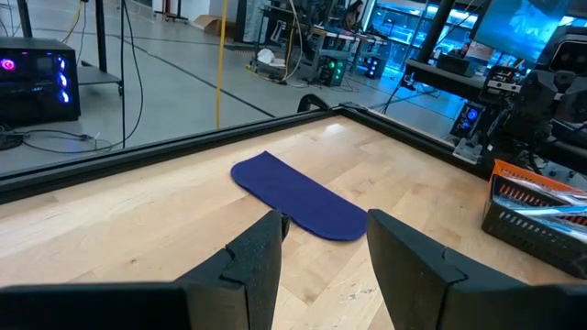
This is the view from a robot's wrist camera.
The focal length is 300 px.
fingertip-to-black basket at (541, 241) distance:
0.423 m.
